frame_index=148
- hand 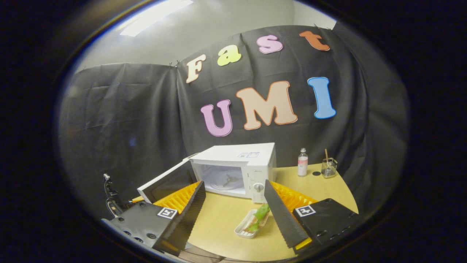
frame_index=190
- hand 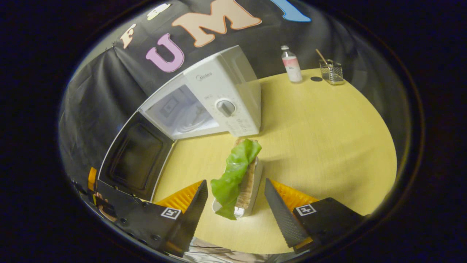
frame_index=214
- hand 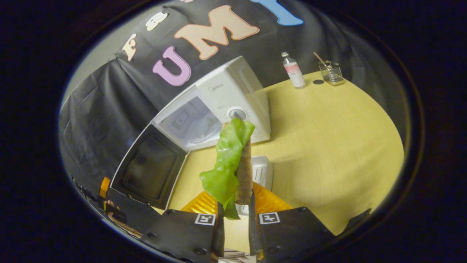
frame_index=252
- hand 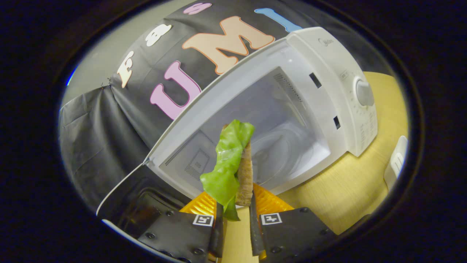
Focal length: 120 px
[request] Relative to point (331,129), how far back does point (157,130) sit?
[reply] 49.4 cm
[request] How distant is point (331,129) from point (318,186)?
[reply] 12.4 cm
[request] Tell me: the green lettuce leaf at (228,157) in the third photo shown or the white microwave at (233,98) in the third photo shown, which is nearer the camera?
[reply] The green lettuce leaf
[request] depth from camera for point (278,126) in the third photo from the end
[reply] 31.2 cm
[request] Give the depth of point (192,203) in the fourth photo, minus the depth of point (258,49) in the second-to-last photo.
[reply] -33.7 cm
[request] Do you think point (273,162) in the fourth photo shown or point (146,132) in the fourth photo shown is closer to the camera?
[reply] Point (273,162) in the fourth photo shown
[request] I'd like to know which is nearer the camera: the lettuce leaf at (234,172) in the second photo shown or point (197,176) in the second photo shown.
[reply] The lettuce leaf at (234,172) in the second photo shown
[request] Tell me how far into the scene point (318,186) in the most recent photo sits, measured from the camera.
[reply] 15.6 cm
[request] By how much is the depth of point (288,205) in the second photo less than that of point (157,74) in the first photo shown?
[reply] 85.4 cm
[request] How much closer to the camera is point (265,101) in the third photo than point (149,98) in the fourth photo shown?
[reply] 13.1 cm
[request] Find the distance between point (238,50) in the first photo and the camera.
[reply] 73.7 cm
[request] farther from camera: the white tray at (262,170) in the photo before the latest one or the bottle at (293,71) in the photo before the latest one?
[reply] The bottle
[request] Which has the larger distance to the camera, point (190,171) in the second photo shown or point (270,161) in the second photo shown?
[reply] Point (190,171) in the second photo shown
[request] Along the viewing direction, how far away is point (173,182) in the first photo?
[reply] 43.2 cm
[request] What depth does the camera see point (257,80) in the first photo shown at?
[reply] 73.5 cm
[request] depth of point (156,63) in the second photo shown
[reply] 51.5 cm
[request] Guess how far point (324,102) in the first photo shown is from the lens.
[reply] 56.5 cm
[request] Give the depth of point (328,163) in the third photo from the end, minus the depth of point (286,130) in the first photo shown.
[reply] -54.1 cm
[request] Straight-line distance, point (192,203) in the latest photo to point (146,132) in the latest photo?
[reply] 79.5 cm
